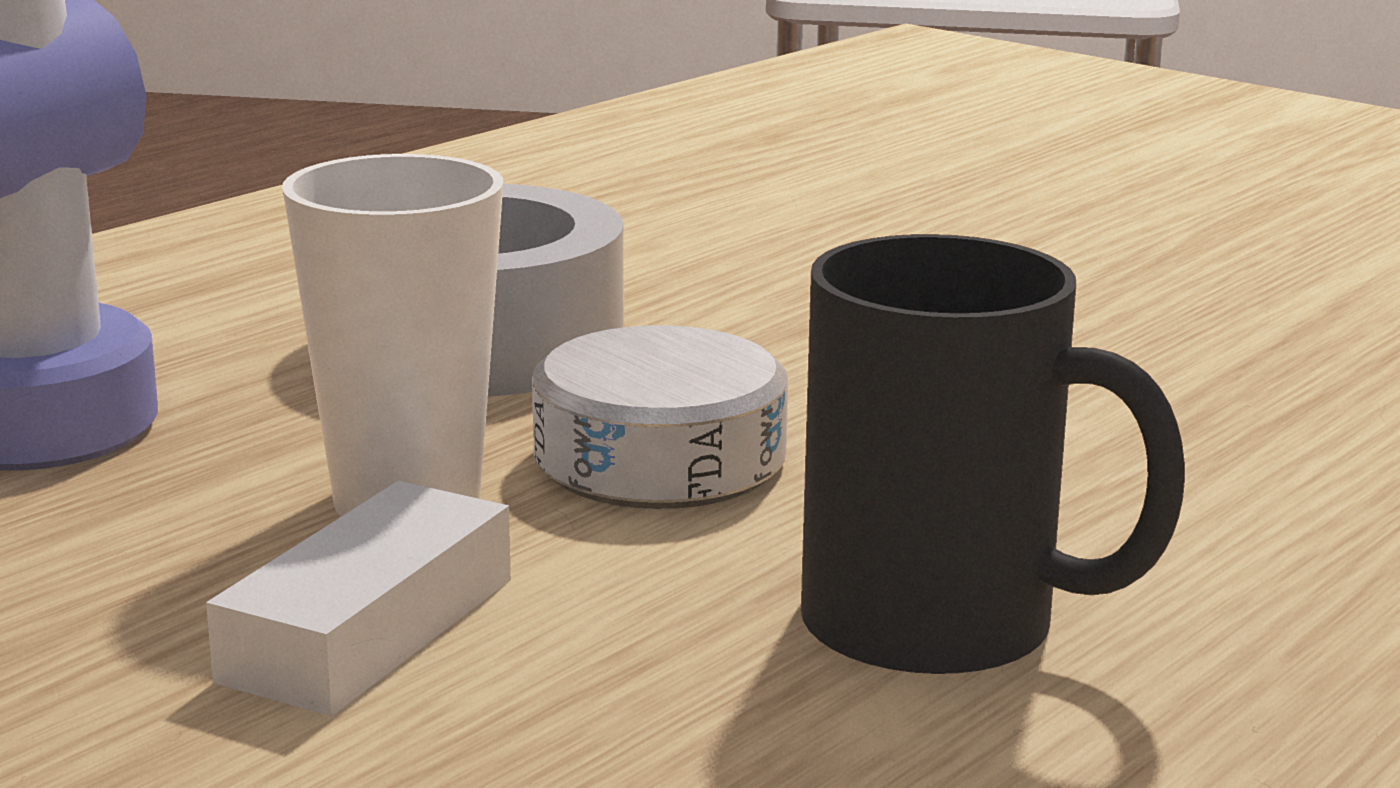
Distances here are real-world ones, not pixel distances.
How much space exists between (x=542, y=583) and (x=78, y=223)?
209 mm

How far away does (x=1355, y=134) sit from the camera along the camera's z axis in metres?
1.148

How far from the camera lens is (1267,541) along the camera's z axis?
678mm

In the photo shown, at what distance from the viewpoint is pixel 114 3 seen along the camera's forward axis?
12.342 feet

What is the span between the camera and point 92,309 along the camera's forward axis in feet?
2.410

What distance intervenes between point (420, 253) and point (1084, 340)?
313 mm

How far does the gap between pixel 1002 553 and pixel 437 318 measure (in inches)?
7.27

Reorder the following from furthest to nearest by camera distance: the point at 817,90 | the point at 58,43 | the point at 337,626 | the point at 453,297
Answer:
the point at 817,90 → the point at 58,43 → the point at 453,297 → the point at 337,626

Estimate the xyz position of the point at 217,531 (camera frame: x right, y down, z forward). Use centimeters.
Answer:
(-15.1, 4.3, 67.8)

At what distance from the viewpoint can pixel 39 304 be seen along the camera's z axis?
2.348 ft

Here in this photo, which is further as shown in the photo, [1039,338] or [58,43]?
[58,43]

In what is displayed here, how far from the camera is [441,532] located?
621mm

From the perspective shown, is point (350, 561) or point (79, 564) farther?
point (79, 564)

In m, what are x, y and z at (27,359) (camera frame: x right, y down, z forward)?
(-0.223, -0.011, 0.718)

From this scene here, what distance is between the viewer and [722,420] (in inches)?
27.02

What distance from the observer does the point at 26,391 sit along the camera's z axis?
2.319 ft

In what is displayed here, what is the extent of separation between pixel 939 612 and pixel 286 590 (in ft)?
0.580

